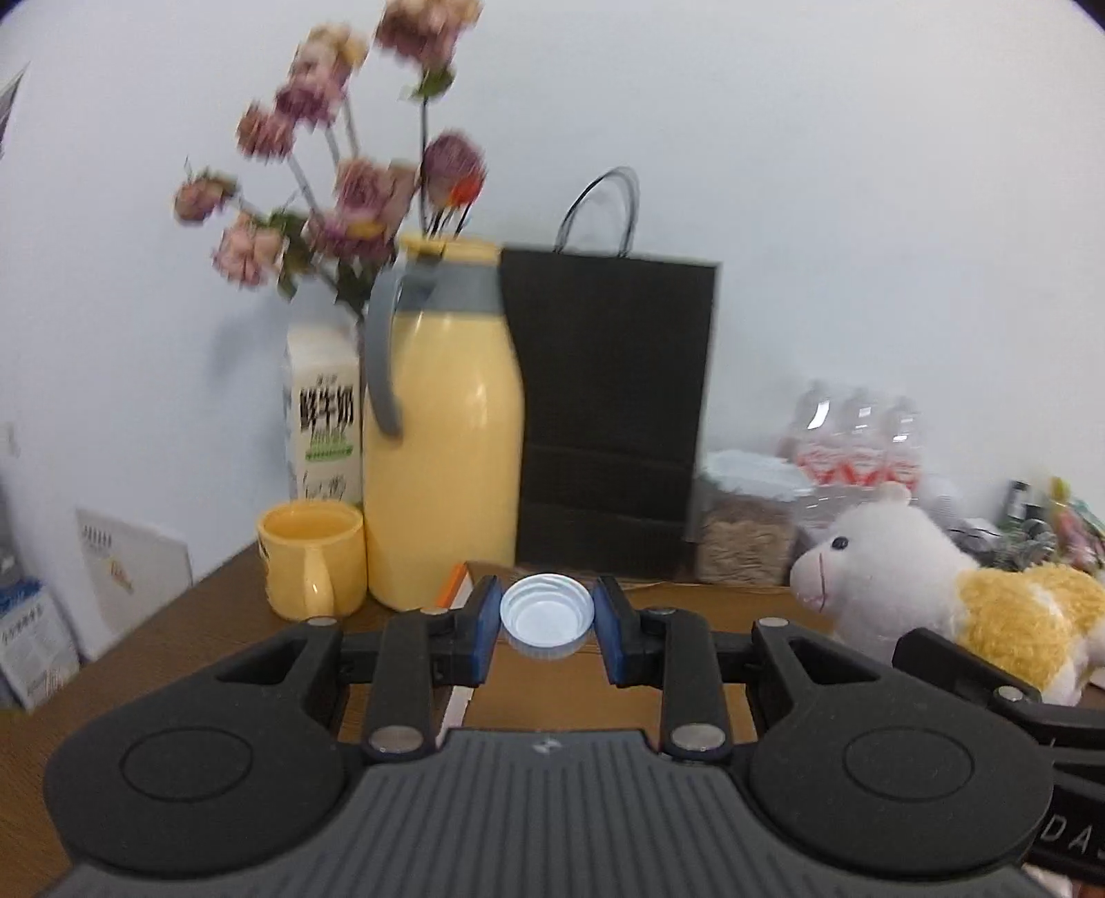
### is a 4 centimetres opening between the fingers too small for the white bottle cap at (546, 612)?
No.

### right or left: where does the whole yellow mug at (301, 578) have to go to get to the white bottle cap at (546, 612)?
right

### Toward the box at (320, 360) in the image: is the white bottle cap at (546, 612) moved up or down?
up

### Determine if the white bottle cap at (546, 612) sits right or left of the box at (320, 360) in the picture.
right

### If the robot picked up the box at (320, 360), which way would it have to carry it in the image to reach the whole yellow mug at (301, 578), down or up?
down

